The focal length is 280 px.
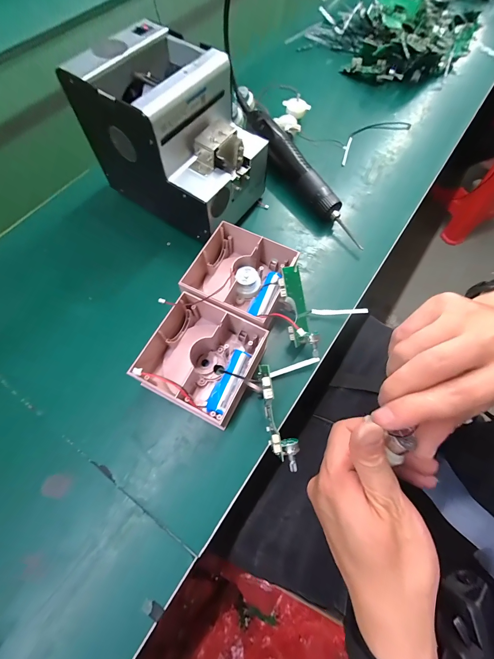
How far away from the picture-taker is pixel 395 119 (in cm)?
48.5

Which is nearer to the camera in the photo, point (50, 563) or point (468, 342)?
point (468, 342)

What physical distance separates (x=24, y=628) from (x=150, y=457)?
15.2 centimetres

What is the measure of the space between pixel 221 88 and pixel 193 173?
91 mm

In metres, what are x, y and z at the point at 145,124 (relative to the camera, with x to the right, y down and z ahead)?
(-0.094, -0.190, 0.259)

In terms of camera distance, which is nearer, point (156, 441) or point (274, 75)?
point (156, 441)

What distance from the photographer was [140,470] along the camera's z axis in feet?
0.895

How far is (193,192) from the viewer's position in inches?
12.00

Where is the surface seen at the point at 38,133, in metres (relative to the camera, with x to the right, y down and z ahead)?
(-0.296, -0.279, 0.398)

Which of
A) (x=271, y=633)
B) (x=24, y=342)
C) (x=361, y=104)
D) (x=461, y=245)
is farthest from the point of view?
(x=461, y=245)

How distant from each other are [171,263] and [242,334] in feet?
0.463

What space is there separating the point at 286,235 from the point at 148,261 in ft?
0.620

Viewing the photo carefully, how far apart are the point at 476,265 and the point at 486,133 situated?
503 mm

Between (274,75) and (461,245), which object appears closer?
(274,75)

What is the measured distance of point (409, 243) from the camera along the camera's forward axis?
1262mm

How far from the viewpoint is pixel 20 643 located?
0.733ft

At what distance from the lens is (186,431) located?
287 millimetres

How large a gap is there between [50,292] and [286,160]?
0.361 meters

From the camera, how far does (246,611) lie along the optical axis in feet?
2.433

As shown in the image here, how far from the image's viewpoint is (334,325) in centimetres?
34.5

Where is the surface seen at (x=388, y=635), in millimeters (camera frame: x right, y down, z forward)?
(82, 178, 163)

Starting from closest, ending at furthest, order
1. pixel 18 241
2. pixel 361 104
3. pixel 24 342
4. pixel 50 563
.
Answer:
pixel 50 563, pixel 24 342, pixel 18 241, pixel 361 104

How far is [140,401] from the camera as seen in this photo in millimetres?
298
